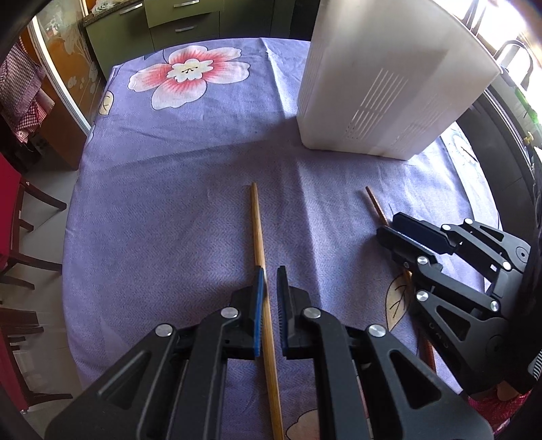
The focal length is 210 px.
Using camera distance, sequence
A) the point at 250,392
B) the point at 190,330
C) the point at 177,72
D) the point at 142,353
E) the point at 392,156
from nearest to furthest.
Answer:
the point at 142,353
the point at 190,330
the point at 250,392
the point at 392,156
the point at 177,72

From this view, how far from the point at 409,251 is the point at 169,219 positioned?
17.6cm

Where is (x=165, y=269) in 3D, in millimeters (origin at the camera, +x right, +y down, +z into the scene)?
(-73, 33, 132)

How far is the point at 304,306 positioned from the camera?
0.287ft

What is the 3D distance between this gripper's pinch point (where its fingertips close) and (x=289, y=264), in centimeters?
1.9

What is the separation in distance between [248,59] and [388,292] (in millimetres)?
319

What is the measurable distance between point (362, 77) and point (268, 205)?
0.371ft

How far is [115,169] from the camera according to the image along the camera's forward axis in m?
0.15

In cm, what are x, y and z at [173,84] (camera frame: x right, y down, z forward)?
(-11.7, -17.0, 19.5)

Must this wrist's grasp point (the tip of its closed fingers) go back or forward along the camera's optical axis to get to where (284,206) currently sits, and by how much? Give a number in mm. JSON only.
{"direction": "forward", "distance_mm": 25}

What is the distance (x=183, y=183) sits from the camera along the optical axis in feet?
0.50

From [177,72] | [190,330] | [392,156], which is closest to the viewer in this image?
[190,330]

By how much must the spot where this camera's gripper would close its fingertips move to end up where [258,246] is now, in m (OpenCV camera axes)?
(-0.006, -0.018, 0.010)

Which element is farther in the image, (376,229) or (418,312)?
(376,229)

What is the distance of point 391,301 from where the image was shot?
0.14 meters

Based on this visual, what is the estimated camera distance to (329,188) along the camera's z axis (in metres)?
0.17

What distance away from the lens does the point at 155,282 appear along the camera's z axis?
128 millimetres

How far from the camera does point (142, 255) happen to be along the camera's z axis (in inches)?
5.21

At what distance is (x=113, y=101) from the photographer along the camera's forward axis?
0.585ft

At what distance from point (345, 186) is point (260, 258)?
0.311ft

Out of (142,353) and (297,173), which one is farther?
(297,173)

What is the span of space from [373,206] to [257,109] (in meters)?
0.14

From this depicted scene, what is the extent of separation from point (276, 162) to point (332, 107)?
0.06 metres

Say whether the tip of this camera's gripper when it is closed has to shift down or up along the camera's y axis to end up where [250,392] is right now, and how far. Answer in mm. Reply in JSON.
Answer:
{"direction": "down", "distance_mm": 85}

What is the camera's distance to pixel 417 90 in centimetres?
9.5

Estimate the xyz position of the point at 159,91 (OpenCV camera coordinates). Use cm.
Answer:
(-13.2, -15.7, 18.9)
